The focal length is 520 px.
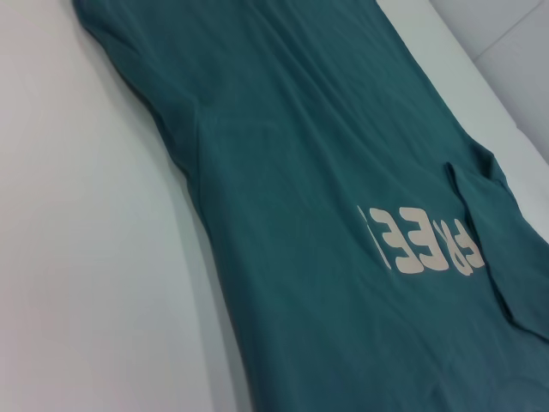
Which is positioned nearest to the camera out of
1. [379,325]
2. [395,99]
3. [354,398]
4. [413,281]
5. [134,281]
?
[134,281]

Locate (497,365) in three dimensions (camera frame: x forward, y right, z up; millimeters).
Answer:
(359, 155, -106)

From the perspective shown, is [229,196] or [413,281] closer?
[229,196]

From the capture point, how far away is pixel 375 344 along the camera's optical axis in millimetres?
279

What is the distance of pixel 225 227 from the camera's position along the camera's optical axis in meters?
0.252

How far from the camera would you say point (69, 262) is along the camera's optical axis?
0.647 ft

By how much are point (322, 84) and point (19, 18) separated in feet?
0.838

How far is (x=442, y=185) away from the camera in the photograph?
19.38 inches

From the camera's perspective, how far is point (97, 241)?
21.1cm

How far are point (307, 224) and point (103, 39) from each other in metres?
0.153

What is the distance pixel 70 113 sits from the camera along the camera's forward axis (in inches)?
9.55

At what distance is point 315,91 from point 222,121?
13.5cm

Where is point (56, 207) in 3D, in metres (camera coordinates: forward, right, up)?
(0.208, -0.084, 0.001)

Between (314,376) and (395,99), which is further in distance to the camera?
(395,99)

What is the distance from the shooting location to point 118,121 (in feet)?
0.856

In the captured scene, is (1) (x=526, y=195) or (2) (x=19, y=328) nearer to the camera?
(2) (x=19, y=328)

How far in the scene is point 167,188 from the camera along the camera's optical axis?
0.255 m

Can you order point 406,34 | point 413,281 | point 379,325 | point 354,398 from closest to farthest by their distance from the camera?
point 354,398, point 379,325, point 413,281, point 406,34

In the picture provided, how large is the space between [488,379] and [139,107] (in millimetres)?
273

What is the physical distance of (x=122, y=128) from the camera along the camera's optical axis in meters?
0.260

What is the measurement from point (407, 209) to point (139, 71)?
0.764ft

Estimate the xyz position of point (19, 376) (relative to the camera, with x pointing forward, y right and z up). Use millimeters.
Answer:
(163, -77, -52)

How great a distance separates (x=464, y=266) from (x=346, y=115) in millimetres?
157
